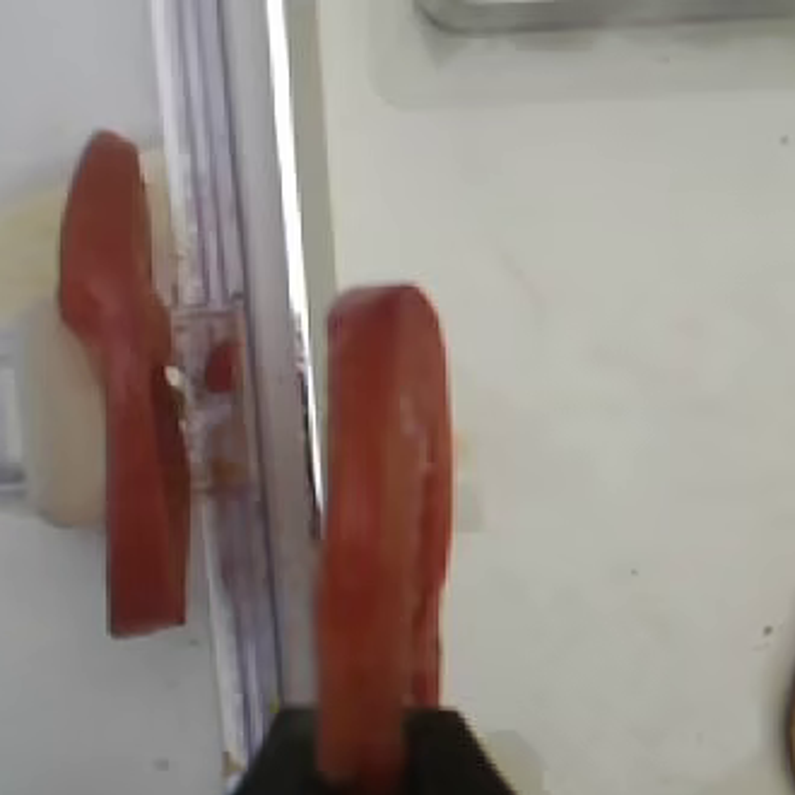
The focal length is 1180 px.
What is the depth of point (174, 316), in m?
0.244
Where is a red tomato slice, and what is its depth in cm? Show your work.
Location: (107, 299)
Opposite edges: (87, 145), (164, 628)
Span in pixels = √((164 - 87)² + (628 - 145)²) = 489 px
Physical span ≈ 8.5 cm
Distance from the camera = focal length × physical span / span in pixels = 1180 × 8.5 / 489 = 20.5 cm
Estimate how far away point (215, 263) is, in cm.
24.7
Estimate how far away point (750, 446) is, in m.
0.262
